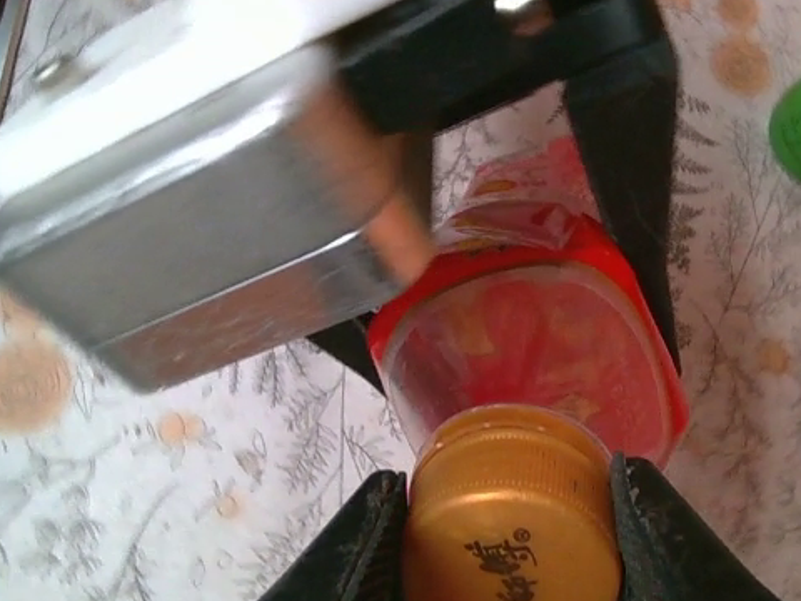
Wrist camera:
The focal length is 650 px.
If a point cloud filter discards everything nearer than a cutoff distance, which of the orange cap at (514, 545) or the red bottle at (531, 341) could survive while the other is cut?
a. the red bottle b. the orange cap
a
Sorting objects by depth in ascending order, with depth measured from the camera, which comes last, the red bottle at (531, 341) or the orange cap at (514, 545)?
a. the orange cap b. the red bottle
b
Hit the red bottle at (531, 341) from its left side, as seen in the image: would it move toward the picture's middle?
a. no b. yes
a
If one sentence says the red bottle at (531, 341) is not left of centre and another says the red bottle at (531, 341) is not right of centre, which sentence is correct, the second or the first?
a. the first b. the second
a
